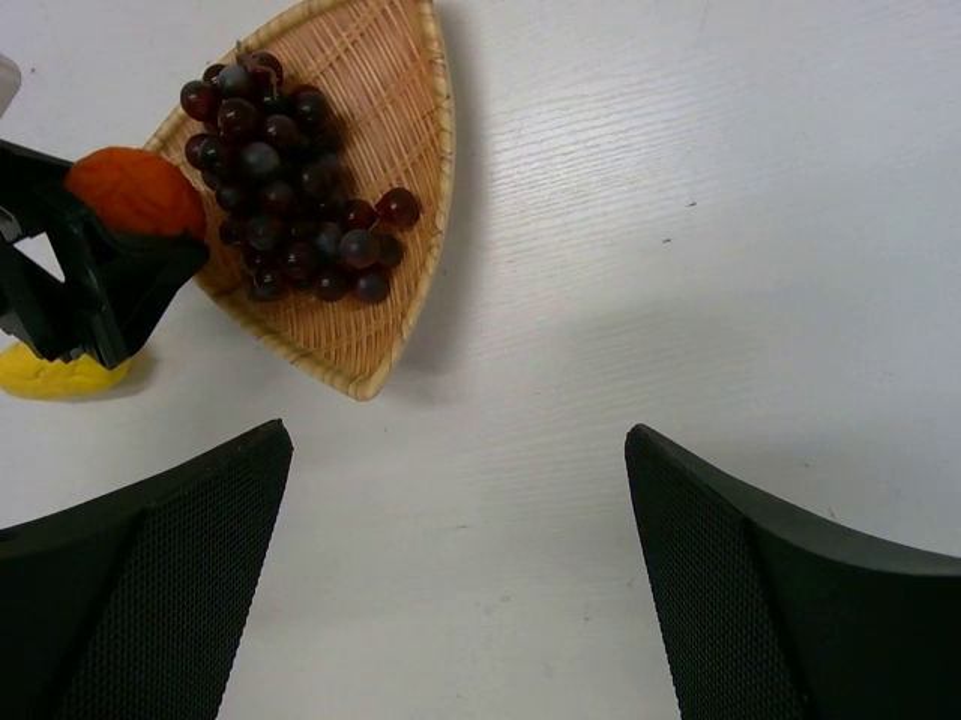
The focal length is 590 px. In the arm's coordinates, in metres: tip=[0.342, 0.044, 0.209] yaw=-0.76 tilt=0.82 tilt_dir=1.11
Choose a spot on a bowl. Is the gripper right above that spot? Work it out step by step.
Bowl: at (394, 120)
Spot straight below the gripper: (574, 362)
Error right in the picture ≈ -0.101 m
Error up in the picture ≈ 0.135 m
Picture right, in the arm's axes = (cos(yaw), sin(yaw)) = (cos(-0.76), sin(-0.76)) = (0.725, -0.689)
Picture up, in the arm's axes = (-sin(yaw), cos(yaw)) = (0.689, 0.725)
Move = error right · picture right + error up · picture up = -0.101 · (0.725, -0.689) + 0.135 · (0.689, 0.725) = (0.020, 0.167) m
Target = tip + move = (0.342, 0.044) + (0.020, 0.167) = (0.362, 0.211) m
Length of the move = √(0.020² + 0.167²) = 0.168 m
Lined up (within 0.02 m)? 0.168 ≥ 0.02, so no
